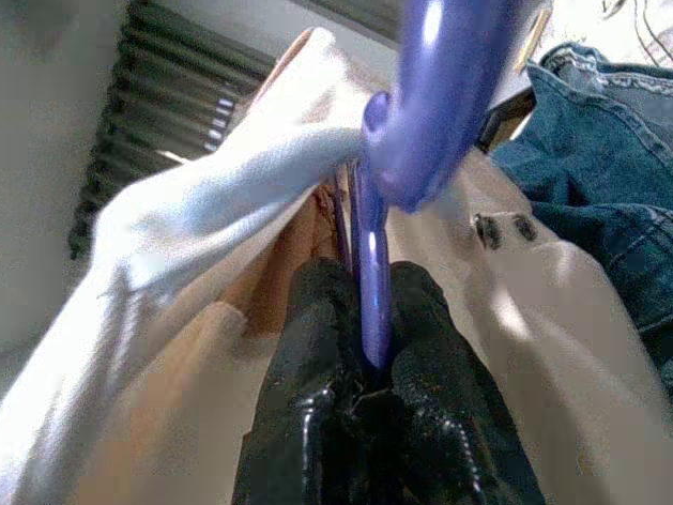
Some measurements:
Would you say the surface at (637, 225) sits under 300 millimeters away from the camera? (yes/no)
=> Yes.
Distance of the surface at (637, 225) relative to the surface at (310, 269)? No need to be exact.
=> 21 centimeters.
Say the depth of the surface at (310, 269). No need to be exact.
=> 8 centimeters.
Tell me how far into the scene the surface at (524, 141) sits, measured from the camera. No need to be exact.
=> 35 centimeters.
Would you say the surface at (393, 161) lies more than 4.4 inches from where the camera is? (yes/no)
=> No.
